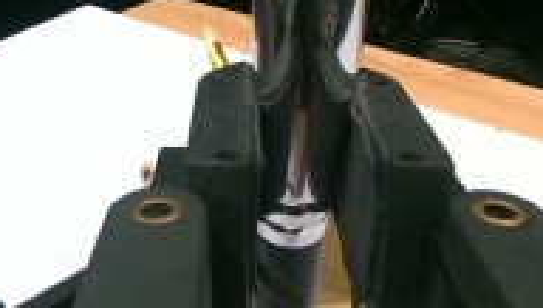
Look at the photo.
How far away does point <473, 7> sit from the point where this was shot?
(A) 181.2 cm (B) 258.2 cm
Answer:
(A)
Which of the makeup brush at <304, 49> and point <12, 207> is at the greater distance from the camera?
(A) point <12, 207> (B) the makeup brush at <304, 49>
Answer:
(A)
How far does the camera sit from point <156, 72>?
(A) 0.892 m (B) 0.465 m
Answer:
(B)
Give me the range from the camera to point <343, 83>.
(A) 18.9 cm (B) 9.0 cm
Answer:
(B)
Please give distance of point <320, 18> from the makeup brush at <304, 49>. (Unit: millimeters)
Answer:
5 mm
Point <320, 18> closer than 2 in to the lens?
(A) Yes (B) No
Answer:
(B)
